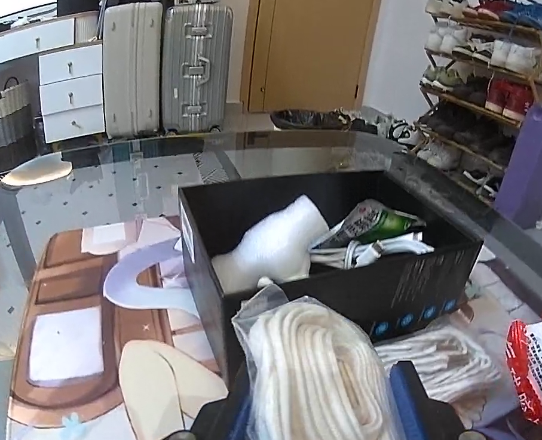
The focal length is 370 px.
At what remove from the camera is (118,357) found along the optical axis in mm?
208

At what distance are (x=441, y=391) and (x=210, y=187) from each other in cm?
19.8

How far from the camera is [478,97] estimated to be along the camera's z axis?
1.455 meters

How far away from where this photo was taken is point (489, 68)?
4.445 feet

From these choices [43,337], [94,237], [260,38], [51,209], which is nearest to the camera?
[43,337]

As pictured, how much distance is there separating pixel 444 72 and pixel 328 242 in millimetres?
1794

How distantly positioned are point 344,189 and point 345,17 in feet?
8.246

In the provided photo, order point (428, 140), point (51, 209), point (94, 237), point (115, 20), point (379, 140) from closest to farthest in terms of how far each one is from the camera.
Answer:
1. point (94, 237)
2. point (51, 209)
3. point (379, 140)
4. point (115, 20)
5. point (428, 140)

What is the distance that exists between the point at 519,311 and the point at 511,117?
1.385 meters

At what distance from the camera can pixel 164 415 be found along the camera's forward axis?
176 mm

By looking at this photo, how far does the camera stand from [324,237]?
259 millimetres

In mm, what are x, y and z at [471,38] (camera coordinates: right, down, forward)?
(916, -932, 1441)

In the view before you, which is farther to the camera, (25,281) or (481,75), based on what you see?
(481,75)

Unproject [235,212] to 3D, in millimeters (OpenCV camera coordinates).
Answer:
(-26, -6, 270)

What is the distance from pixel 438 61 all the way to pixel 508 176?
34.45 inches

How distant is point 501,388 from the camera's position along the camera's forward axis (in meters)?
0.191

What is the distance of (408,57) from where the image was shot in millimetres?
2163

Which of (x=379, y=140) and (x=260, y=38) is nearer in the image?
(x=379, y=140)

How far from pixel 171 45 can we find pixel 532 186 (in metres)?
1.791

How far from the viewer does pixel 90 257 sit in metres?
0.297

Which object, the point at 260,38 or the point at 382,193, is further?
the point at 260,38

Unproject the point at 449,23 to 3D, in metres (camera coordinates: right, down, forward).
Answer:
(0.835, -1.037, 1.511)

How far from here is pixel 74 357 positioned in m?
0.203
